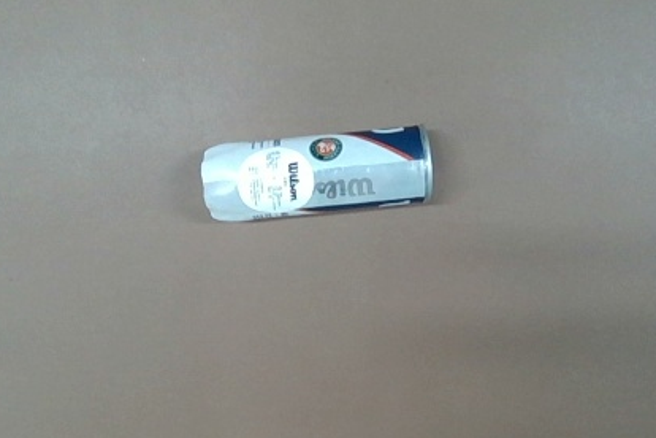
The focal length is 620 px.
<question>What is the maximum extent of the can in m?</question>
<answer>0.210 meters</answer>
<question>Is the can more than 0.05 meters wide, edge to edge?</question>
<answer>yes</answer>
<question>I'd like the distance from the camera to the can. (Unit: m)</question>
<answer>0.561 meters</answer>
